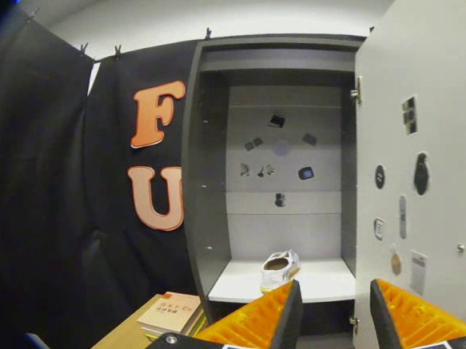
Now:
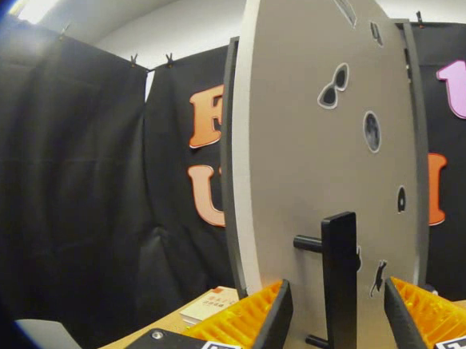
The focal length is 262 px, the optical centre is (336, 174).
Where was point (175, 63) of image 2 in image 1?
[123, 56]
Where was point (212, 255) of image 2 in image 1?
[153, 260]
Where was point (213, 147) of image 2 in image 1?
[155, 148]
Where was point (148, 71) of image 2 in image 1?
[94, 62]
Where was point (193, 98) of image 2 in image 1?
[137, 95]
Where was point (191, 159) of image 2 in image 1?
[132, 159]
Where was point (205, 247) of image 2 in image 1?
[146, 252]
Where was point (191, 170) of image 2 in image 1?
[131, 171]
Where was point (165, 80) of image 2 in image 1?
[110, 73]
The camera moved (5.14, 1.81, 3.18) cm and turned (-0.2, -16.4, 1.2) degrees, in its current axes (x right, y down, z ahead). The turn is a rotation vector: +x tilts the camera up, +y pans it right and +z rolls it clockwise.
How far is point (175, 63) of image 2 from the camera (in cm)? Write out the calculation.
Same point in image 1: (123, 56)
Lens distortion: too large to triangulate
Estimated depth ≈ 110.3 cm
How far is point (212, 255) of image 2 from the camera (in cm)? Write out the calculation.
Same point in image 1: (153, 260)
Lens distortion: too large to triangulate
Estimated depth ≈ 101.2 cm
